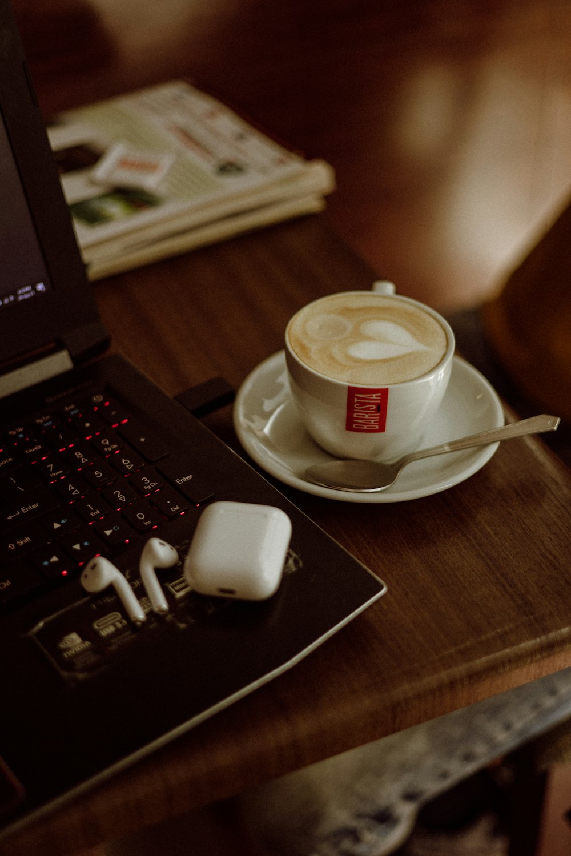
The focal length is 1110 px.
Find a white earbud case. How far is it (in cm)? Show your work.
Position in the image: (238, 550)
Endpoints: (189, 585), (288, 516)
Span in pixels = √((288 - 189)² + (585 - 516)²) = 121 px
Actual span ≈ 5.7 cm
Distance from the camera = focal length · actual span / span in pixels = 1110 · 5.7 / 121 = 52.3 cm
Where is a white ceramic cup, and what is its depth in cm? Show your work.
Position in the image: (365, 370)
Endpoints: (353, 456), (382, 281)
Span in pixels = √((382 - 353)² + (456 - 281)²) = 177 px
Actual span ≈ 9.6 cm
Distance from the camera = focal length · actual span / span in pixels = 1110 · 9.6 / 177 = 60.2 cm
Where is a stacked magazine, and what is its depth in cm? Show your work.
Position in the image: (174, 176)
Endpoints: (61, 176), (333, 176)
Span in pixels = 333 - 61 = 272 px
Actual span ≈ 20.5 cm
Distance from the camera = focal length · actual span / span in pixels = 1110 · 20.5 / 272 = 83.7 cm
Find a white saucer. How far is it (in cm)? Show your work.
Position in the image: (298, 449)
Endpoints: (236, 428), (498, 443)
Span in pixels = √((498 - 236)² + (443 - 428)²) = 262 px
Actual span ≈ 14.9 cm
Distance from the camera = focal length · actual span / span in pixels = 1110 · 14.9 / 262 = 63.1 cm
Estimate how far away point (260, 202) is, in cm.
81.6
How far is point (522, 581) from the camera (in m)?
0.556
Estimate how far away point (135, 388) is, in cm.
64.4
